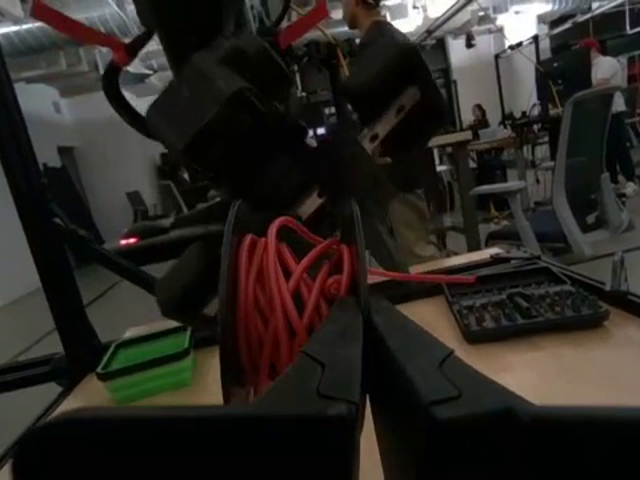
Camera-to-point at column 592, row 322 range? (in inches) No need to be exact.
It's 19 inches away.
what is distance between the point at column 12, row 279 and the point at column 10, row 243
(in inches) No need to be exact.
Estimated: 16 inches.
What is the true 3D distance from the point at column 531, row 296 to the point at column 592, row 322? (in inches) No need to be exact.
That's roughly 3 inches.
